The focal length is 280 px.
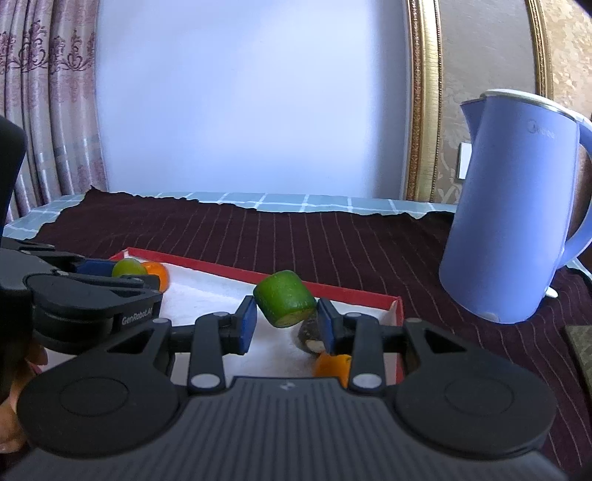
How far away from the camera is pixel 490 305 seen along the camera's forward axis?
0.221 m

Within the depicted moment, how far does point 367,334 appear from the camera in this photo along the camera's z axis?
0.262ft

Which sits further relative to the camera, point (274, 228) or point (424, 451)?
point (274, 228)

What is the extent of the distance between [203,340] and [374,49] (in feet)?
2.559

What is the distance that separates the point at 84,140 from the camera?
3.080 ft

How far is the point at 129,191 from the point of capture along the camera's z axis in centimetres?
103.4

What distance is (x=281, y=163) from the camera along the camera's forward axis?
80.9cm

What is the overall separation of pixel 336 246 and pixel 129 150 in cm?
98.2

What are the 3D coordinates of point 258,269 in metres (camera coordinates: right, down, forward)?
(-0.034, 0.041, 0.328)

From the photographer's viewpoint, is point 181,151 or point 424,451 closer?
point 424,451

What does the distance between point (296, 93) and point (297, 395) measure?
78.4 cm

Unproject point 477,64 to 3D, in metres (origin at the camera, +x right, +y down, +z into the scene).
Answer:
(0.450, -0.407, 0.440)

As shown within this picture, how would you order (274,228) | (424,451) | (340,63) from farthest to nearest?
1. (340,63)
2. (274,228)
3. (424,451)

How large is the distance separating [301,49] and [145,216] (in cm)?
59.7

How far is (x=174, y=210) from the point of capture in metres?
0.509

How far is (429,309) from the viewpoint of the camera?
24.8 centimetres

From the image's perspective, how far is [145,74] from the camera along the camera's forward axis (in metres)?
0.791
